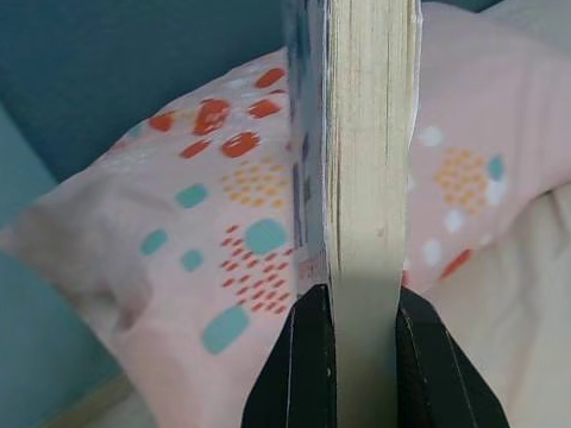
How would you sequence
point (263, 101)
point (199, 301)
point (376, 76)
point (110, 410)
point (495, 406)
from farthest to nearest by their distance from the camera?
point (110, 410), point (263, 101), point (199, 301), point (376, 76), point (495, 406)

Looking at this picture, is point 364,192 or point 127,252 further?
point 127,252

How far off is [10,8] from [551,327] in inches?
21.75

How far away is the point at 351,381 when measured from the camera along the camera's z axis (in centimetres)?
8.2

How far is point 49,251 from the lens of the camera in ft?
1.59

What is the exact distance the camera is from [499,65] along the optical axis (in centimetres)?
49.4

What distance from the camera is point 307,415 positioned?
66 millimetres

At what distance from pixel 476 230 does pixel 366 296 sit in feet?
1.22

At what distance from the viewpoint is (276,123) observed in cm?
44.9

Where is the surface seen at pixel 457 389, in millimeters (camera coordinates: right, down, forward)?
(25, 26, 69)

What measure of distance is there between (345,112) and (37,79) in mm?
489

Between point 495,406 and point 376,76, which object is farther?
point 376,76

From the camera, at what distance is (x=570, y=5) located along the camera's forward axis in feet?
2.60

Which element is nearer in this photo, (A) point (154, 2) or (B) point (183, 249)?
(B) point (183, 249)

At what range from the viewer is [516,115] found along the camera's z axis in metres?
0.46

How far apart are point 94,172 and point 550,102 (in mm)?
457

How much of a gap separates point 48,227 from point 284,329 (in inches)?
18.09

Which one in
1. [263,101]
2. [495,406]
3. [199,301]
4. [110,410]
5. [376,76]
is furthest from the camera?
[110,410]

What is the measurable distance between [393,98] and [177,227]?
0.32m

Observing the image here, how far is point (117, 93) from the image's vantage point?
0.54 meters

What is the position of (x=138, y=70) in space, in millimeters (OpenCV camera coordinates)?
(-157, -153, 540)

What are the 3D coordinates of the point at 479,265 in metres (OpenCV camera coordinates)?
(0.192, 0.051, 0.468)

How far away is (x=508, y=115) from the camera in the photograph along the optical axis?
0.46 m
